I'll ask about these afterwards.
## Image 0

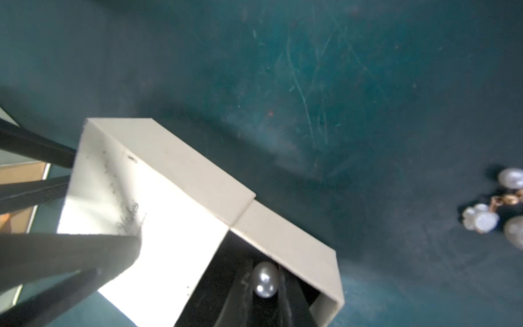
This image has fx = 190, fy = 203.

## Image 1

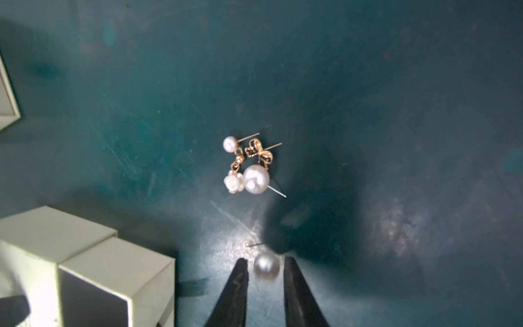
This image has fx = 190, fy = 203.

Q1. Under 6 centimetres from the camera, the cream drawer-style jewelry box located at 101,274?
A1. no

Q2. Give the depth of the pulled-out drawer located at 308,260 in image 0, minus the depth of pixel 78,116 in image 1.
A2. -5.0 centimetres

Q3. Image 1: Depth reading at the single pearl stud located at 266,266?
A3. about 11.2 centimetres

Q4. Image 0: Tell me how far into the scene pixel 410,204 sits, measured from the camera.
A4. about 9.3 centimetres

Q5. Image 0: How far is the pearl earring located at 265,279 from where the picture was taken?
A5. about 8.1 centimetres

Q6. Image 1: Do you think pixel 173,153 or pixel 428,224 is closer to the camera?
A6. pixel 428,224

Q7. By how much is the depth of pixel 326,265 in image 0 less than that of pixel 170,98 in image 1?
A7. 2.5 centimetres

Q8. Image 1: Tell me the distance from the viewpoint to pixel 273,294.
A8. about 11.4 centimetres

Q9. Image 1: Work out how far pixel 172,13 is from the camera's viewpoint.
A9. about 10.6 centimetres

